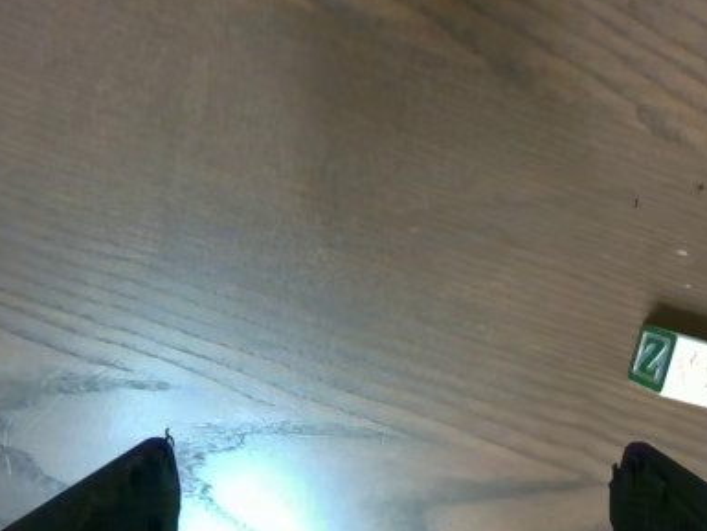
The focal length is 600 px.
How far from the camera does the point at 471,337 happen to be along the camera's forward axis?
289 mm

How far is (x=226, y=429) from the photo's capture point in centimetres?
28.0

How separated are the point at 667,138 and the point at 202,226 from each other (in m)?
0.233

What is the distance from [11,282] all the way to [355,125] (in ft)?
0.537

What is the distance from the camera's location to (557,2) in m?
0.281

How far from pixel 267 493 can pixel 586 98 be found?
0.806 feet

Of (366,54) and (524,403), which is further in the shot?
(524,403)

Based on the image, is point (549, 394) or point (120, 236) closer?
point (120, 236)

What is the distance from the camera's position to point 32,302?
266 mm

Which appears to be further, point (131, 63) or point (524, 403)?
point (524, 403)

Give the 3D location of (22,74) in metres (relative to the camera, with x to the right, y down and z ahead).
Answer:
(-0.138, -0.080, 0.259)

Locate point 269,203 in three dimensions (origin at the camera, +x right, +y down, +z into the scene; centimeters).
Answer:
(-3.8, -2.8, 27.4)

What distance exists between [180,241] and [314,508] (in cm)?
14.0

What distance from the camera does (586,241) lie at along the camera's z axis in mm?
292

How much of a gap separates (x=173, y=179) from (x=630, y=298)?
9.06 inches

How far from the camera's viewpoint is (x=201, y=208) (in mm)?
271

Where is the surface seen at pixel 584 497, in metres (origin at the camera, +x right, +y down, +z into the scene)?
(0.121, 0.121, 0.303)

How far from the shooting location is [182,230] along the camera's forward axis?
271 mm

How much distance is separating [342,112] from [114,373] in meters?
0.155

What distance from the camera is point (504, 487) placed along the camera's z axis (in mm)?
298

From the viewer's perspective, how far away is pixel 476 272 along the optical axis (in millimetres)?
287
